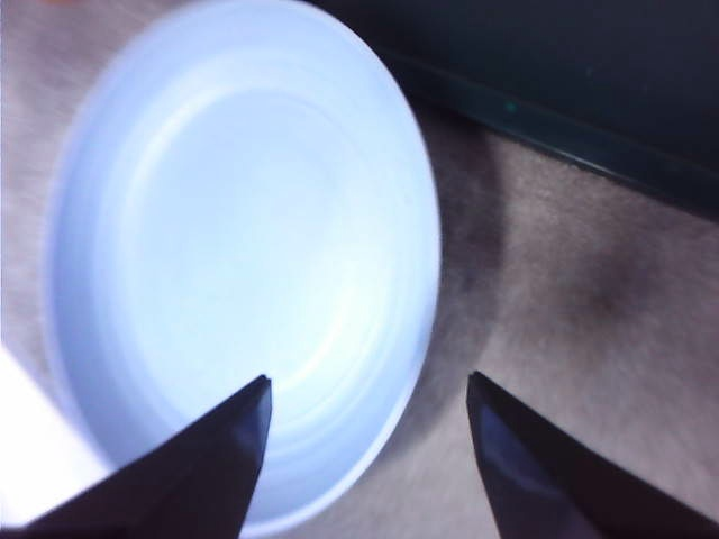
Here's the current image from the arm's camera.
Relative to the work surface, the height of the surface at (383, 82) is 23 millimeters.
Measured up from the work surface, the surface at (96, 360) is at 15 millimeters.
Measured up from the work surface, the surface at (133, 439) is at 15 millimeters.
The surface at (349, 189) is 0 millimeters above the work surface.
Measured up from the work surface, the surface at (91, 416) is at 24 millimeters.
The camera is 162 millimeters above the work surface.
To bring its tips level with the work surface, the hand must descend 53 millimeters.
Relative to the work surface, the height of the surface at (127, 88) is 23 millimeters.
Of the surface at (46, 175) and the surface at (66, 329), the surface at (46, 175) is lower.
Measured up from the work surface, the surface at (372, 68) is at 23 millimeters.
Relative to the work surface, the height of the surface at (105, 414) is 19 millimeters.
